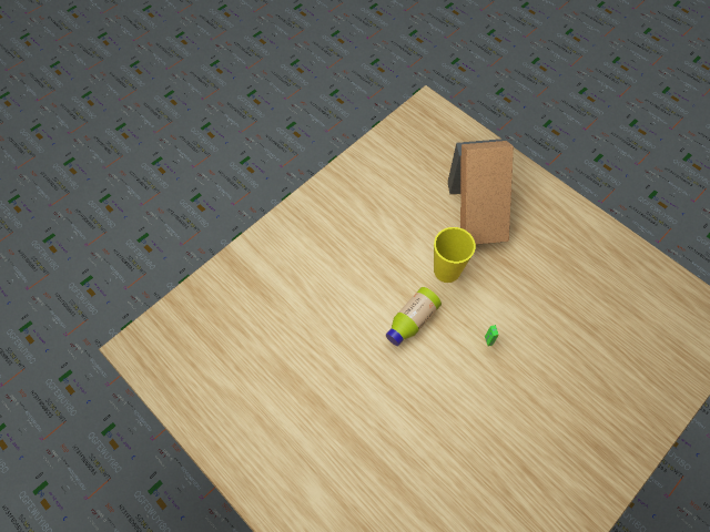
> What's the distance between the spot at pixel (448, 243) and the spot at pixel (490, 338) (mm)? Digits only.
186
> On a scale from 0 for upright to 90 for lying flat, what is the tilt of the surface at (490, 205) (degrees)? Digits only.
38
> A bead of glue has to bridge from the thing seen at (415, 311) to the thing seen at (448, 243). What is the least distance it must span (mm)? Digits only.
42
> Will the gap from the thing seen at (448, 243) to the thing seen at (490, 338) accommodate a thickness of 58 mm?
yep
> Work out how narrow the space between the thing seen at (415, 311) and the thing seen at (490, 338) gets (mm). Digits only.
91
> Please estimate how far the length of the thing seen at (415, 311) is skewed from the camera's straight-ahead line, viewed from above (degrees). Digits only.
42
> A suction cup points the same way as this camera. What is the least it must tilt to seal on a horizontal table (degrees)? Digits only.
27
